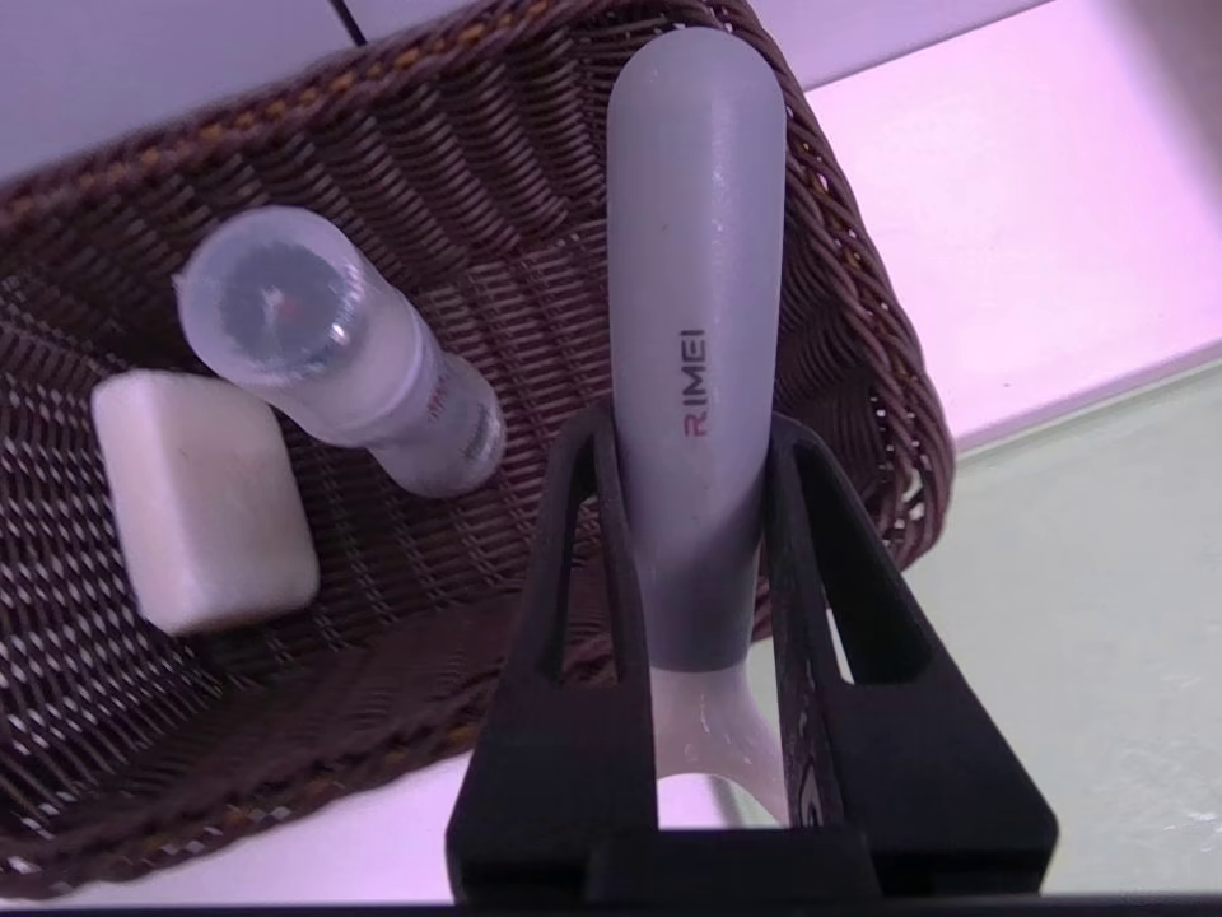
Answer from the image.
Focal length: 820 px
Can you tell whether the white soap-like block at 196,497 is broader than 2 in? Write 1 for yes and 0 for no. 1
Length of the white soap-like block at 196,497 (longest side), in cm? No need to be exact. Roughly 9 cm at its longest.
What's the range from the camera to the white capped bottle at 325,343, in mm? Approximately 166 mm.
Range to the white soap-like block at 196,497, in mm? I'd say 268 mm.
